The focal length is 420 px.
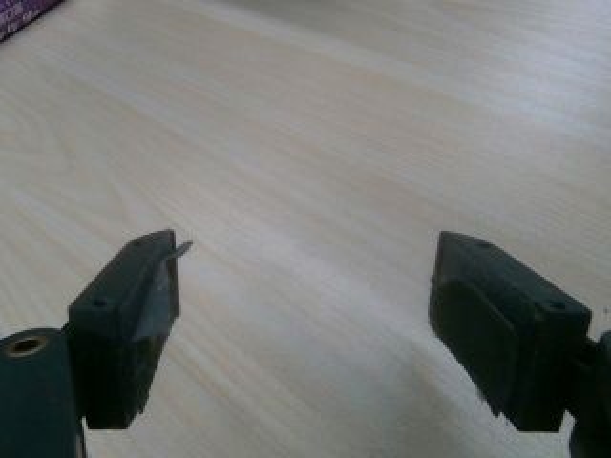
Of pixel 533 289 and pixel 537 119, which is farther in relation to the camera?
pixel 537 119

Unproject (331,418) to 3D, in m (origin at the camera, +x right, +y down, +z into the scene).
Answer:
(0.007, 0.054, 0.118)

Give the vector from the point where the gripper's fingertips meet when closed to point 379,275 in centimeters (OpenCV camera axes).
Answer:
(2.6, 0.9, 2.8)

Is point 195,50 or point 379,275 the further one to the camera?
point 195,50

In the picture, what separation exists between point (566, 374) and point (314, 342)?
0.239 ft

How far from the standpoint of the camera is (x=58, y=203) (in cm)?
17.6

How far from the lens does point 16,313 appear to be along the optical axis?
0.147 m

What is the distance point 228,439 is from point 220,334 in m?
0.032

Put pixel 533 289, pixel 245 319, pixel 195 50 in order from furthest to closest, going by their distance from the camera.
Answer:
pixel 195 50, pixel 245 319, pixel 533 289

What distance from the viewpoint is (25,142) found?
0.202 m

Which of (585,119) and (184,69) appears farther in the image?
(184,69)

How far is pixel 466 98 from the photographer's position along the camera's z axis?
18.1cm

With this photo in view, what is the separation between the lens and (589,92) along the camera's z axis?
0.174 metres

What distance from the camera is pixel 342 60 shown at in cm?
20.5

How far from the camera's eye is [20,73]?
0.239 metres

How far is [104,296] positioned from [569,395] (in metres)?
0.077

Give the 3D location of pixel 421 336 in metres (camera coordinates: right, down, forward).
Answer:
(0.034, 0.032, 0.128)

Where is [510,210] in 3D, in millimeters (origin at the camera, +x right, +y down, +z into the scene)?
(70, -6, 148)

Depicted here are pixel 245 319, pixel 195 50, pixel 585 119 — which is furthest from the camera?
pixel 195 50

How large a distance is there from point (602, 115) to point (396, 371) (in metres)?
0.127

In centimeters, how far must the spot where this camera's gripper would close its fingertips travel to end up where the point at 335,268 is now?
3.4

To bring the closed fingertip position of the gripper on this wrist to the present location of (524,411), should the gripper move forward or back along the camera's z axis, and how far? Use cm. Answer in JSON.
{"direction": "back", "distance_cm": 4.1}

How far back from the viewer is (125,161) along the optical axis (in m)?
0.185

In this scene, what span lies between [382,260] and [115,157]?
131mm

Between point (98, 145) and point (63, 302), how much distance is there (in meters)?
0.083

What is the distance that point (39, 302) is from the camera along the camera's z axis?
0.487 ft

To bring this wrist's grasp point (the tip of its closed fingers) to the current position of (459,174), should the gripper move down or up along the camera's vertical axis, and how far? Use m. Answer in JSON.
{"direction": "up", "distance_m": 0.027}
